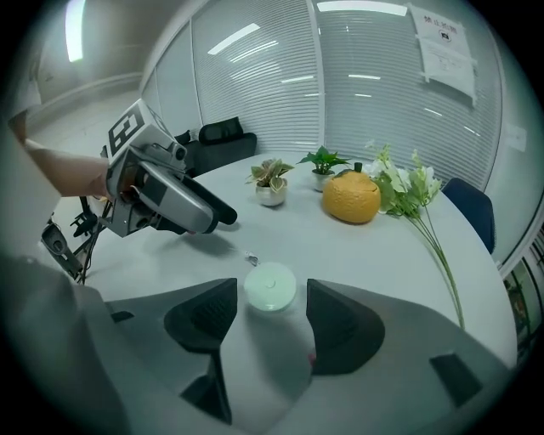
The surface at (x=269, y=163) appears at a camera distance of 23 cm.
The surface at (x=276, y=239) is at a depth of 18 cm.
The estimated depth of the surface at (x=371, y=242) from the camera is 15 cm.
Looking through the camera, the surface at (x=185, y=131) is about 119 cm away.
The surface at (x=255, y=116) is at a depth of 75 cm.
